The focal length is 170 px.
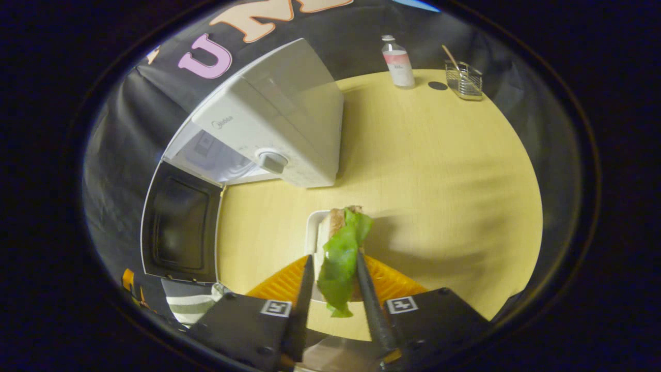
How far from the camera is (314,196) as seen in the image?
30.3cm

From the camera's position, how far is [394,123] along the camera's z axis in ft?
0.94

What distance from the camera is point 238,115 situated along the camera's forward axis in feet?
0.40

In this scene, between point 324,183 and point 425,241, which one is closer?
point 425,241

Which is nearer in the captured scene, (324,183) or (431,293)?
(431,293)

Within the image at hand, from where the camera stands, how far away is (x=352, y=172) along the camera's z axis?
287 mm

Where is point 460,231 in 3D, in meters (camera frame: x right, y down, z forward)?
(0.184, 0.065, 0.173)

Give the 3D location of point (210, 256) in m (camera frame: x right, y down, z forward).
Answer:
(-0.365, 0.224, 0.362)

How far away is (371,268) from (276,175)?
0.28m

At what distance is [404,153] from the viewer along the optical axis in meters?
0.26

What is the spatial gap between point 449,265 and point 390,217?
125 millimetres

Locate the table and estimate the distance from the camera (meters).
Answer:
(439, 170), 0.220 meters

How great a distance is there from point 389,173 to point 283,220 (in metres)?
0.22

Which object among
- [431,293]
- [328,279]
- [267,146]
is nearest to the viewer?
[431,293]

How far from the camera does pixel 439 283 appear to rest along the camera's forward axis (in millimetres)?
157

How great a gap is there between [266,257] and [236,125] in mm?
286

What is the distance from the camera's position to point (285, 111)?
159mm

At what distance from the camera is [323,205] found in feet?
0.94
